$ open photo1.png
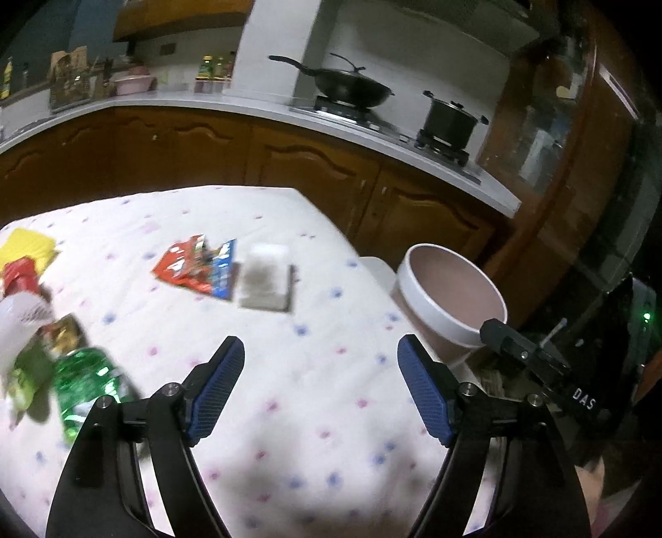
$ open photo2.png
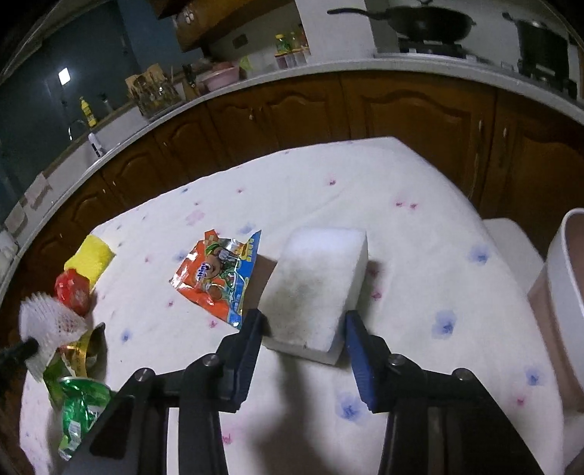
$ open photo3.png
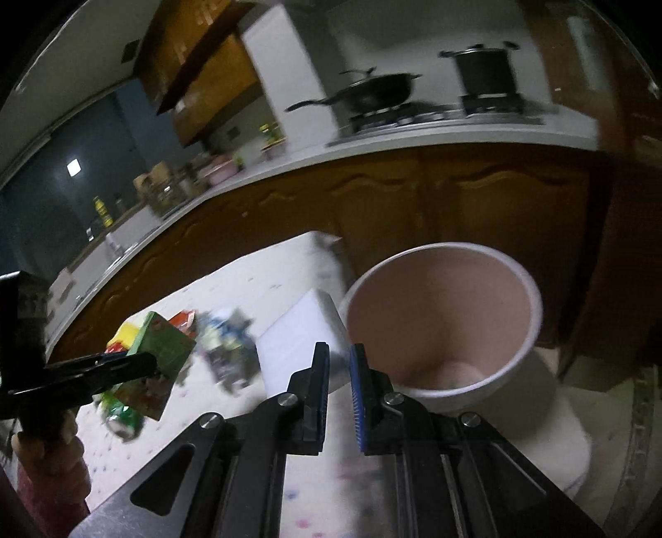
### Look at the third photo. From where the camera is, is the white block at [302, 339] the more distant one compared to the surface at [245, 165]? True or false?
False

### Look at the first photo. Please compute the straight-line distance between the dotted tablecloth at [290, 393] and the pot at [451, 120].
102.4 cm

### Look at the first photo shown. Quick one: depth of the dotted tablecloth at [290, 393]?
19.8 cm

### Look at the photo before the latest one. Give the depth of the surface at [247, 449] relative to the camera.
8.8 cm

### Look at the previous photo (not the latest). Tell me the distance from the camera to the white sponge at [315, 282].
12.5 cm

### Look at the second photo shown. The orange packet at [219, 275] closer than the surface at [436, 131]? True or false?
True

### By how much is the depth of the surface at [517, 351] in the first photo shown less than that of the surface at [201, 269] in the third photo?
131.9 cm

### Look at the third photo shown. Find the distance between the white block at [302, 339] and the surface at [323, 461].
11.9 cm

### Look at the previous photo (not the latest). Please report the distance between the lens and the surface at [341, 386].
10.6 cm

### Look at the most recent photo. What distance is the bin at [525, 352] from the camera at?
15.0 cm

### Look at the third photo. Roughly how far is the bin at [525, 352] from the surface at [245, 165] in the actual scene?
203.5 cm

